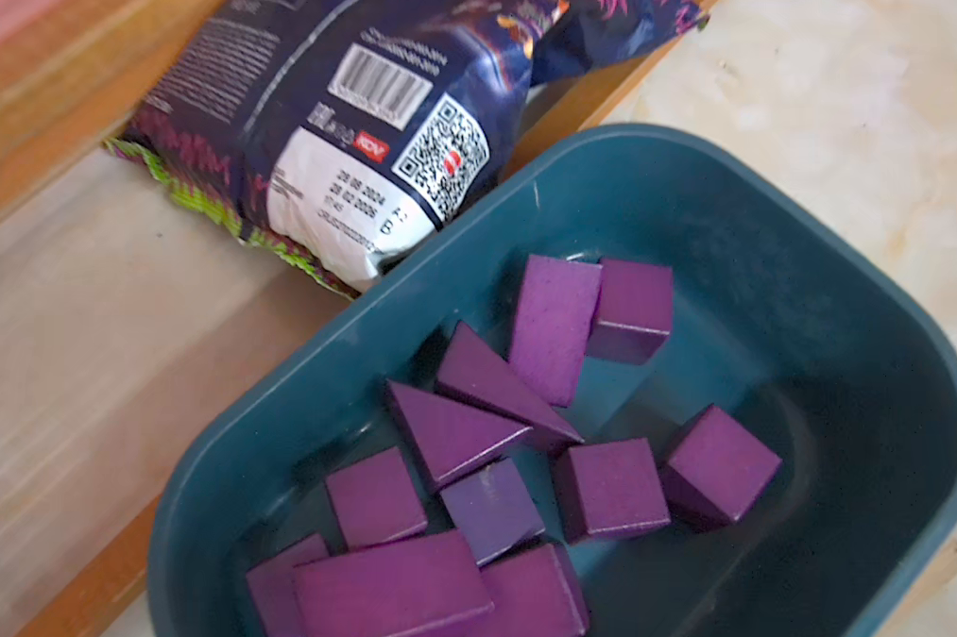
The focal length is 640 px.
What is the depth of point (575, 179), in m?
0.241
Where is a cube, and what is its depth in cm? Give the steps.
Position in the image: (721, 468)
Edges: (680, 514), (748, 432)
Size in pixels = √((748 - 680)² + (514 - 432)²) = 107 px
True size ≈ 3.7 cm
Depth = focal length × true size / size in pixels = 640 × 3.7 / 107 = 22.1 cm
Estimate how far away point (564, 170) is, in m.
0.235
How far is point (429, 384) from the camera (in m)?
0.255
